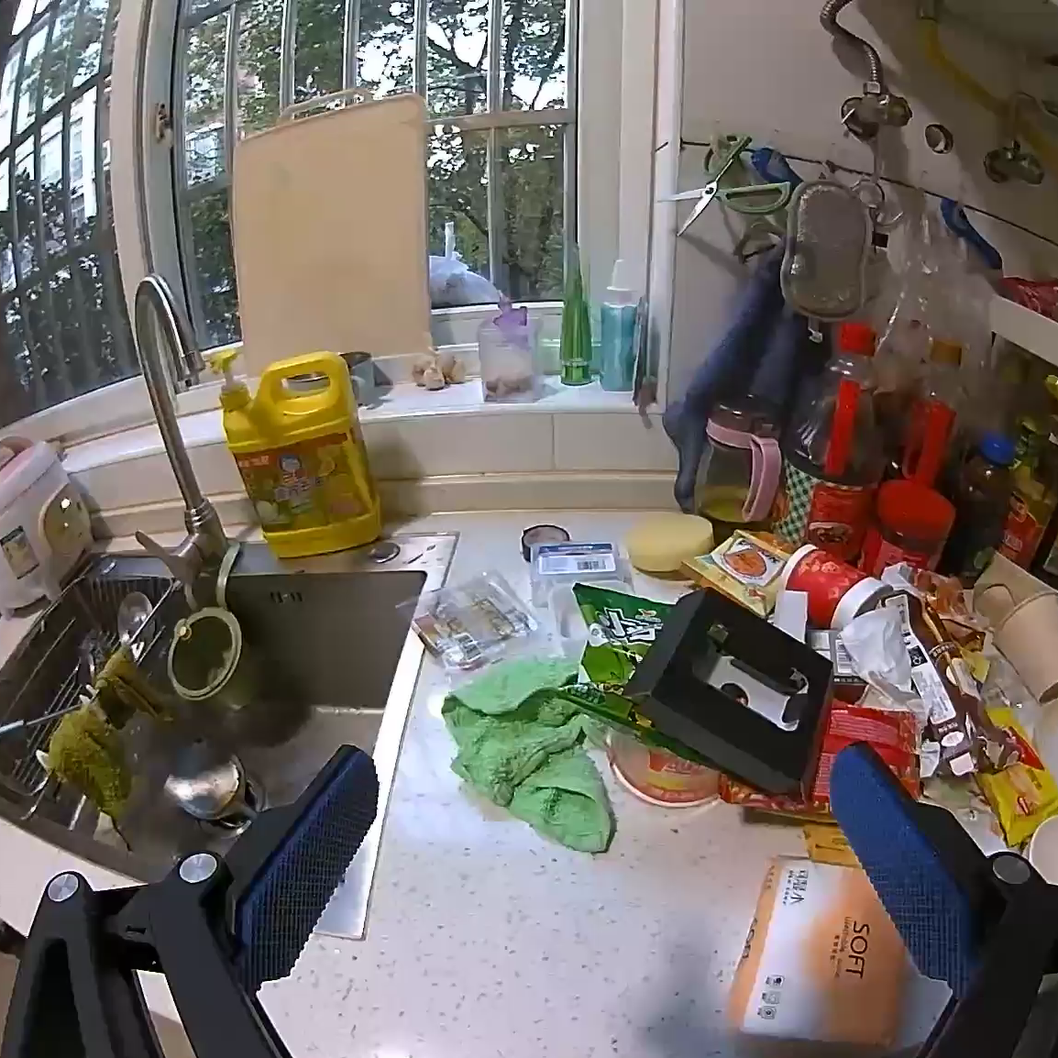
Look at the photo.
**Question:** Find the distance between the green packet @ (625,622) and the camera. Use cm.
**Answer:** 36.1 cm.

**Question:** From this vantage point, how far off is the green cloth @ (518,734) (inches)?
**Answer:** 15.2 in.

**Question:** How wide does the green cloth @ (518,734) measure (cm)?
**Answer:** 8.6 cm.

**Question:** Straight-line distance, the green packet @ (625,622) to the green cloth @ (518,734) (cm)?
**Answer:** 11.2 cm.

